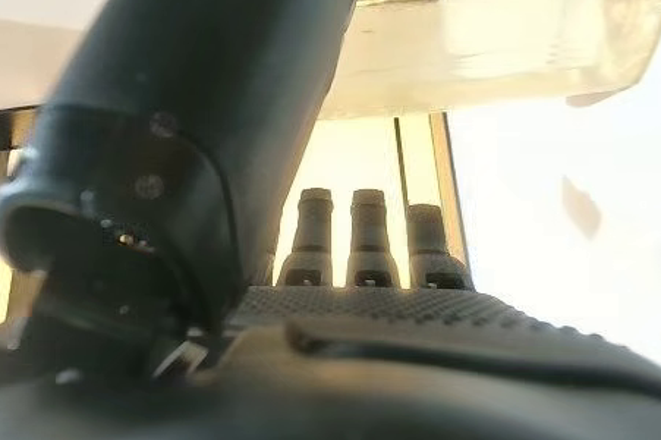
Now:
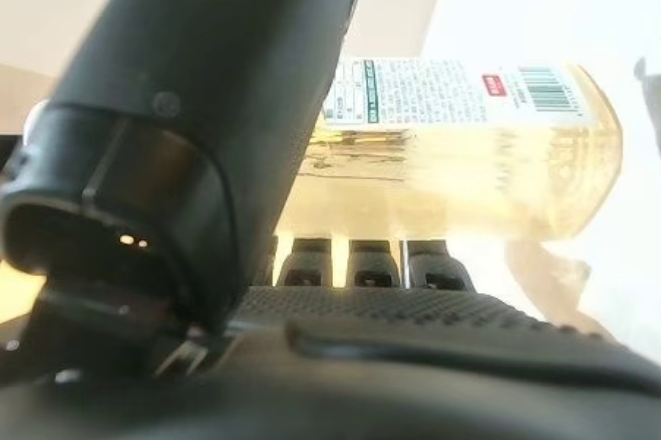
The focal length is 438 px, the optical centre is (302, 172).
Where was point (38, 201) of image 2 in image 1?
on the gripper
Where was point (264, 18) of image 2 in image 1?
on the gripper
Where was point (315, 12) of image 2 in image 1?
on the gripper
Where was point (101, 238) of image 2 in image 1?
on the gripper
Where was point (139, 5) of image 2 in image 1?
on the gripper
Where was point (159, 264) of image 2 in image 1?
on the gripper
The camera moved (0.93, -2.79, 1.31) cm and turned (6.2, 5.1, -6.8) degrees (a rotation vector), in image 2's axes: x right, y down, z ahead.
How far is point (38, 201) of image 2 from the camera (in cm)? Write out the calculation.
In image 1: it moves with the camera, so can't triangulate
Estimated depth ≈ 5.3 cm
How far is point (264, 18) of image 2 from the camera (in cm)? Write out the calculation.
In image 1: it moves with the camera, so can't triangulate
Estimated depth ≈ 6.3 cm
